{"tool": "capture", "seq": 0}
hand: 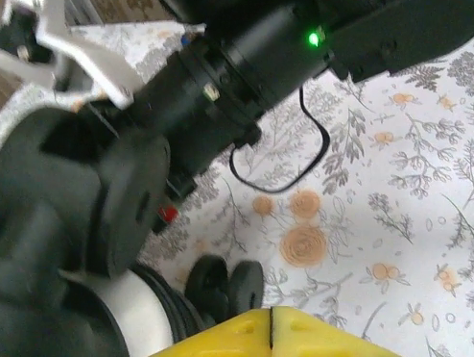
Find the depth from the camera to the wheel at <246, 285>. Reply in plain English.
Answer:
About 251 mm.
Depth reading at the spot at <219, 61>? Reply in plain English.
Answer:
Looks like 185 mm.
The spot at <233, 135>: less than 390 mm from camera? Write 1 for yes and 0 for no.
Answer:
1
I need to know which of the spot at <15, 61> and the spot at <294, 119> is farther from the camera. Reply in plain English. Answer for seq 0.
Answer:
The spot at <294, 119> is the more distant one.
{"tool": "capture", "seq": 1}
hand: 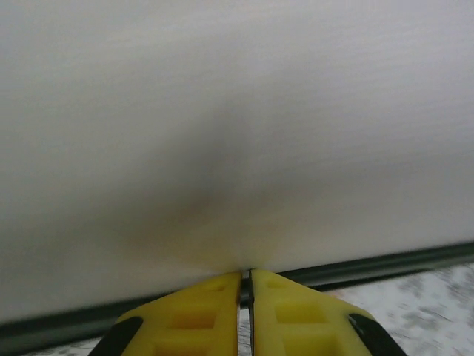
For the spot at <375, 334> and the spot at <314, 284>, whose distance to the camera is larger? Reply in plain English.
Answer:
Probably the spot at <314, 284>.
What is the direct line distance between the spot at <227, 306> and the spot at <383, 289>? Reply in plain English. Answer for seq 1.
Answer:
They're about 207 mm apart.
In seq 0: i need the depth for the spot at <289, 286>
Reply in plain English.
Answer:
Close to 294 mm.
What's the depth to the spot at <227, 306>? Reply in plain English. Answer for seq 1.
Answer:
Somewhere near 68 mm.
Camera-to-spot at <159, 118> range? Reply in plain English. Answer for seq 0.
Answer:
About 191 mm.
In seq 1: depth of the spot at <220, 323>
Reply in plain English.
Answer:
I'd estimate 62 mm.
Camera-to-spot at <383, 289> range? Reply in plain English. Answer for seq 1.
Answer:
Roughly 227 mm from the viewpoint.
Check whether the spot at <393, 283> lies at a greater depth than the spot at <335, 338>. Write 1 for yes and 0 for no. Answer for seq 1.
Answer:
1
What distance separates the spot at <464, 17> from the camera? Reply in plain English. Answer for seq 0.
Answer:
It's roughly 135 mm from the lens.
